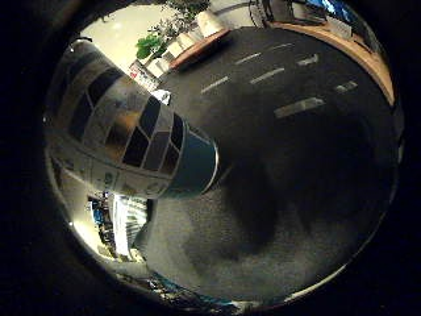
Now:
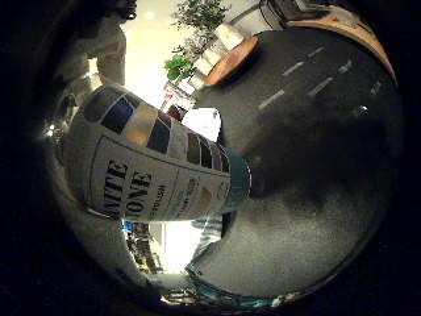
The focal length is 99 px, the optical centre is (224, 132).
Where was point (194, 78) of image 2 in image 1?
[162, 59]
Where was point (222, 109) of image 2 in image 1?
[174, 92]
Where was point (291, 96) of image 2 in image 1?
[233, 83]
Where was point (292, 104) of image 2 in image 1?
[230, 89]
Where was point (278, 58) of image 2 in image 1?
[240, 49]
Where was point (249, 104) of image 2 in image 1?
[195, 88]
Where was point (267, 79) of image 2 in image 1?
[220, 66]
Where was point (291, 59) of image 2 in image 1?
[251, 50]
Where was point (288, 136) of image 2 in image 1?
[215, 120]
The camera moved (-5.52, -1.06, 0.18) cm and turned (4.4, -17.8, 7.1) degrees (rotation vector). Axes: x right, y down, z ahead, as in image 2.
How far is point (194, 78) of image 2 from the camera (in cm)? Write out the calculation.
Same point in image 1: (162, 59)
Lens distortion: too large to triangulate
Depth ≈ 43.0 cm
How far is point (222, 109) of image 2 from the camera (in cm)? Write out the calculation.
Same point in image 1: (174, 92)
Lens distortion: too large to triangulate
Depth ≈ 25.2 cm
